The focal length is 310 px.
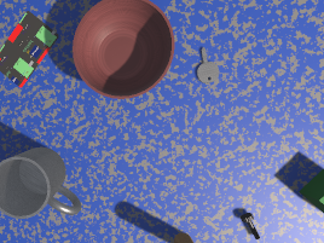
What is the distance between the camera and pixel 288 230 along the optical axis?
1.437ft

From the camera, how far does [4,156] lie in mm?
381

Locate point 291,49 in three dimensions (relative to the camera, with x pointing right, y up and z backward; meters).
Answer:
(0.142, 0.082, -0.433)

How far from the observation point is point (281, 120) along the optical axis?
433 millimetres

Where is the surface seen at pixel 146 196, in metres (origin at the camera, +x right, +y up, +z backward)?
(-0.024, -0.101, -0.411)

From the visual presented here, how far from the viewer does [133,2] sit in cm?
36.6

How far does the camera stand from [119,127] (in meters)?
0.404

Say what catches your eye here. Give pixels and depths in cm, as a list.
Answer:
- mug [29,184]: 38.3 cm
- key [207,69]: 41.5 cm
- card [24,49]: 38.2 cm
- bowl [123,46]: 39.9 cm
- bolt [248,220]: 41.6 cm

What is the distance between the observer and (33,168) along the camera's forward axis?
383 millimetres

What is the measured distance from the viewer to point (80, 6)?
0.394 metres

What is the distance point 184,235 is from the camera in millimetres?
410
